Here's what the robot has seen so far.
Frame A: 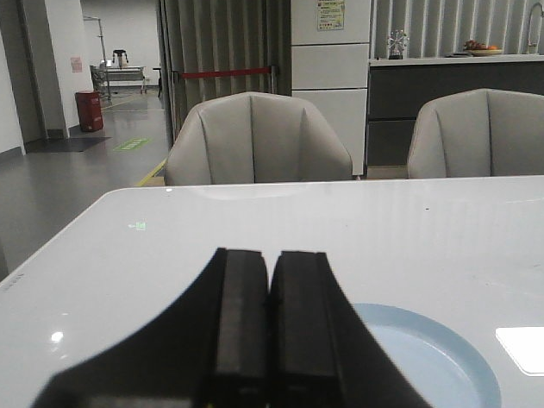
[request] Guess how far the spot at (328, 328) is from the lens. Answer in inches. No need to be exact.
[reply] 3
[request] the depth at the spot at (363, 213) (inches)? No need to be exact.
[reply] 29
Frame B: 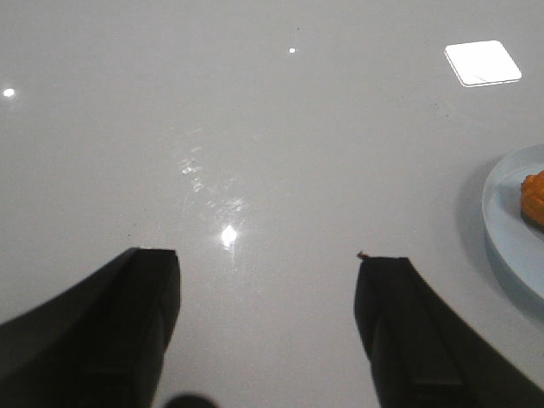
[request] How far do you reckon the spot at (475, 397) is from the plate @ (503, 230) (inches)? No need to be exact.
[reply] 14
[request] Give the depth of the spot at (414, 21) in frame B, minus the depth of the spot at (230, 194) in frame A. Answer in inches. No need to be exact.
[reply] -12
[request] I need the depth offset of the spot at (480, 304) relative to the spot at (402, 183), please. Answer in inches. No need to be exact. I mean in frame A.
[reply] -17
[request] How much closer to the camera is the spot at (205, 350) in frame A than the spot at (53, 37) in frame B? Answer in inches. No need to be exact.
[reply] 20
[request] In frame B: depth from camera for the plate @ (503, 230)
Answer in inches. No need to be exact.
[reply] 15
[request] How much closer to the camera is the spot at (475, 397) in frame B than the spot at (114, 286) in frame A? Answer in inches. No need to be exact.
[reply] 18
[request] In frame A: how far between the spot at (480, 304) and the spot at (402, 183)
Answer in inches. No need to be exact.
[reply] 18
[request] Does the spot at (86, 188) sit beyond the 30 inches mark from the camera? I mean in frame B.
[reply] no
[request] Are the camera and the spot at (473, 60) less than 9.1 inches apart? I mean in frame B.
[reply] no
